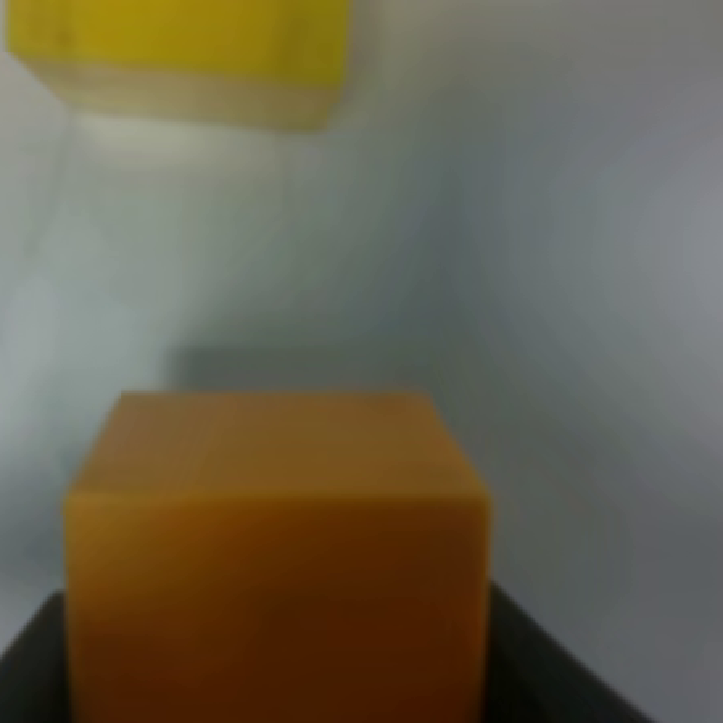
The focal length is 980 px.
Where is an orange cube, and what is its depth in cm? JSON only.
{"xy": [276, 582], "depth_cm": 10.0}
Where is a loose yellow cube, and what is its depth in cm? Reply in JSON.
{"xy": [179, 55], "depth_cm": 11.8}
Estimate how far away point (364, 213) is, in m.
0.157
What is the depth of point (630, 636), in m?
0.163
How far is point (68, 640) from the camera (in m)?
0.102
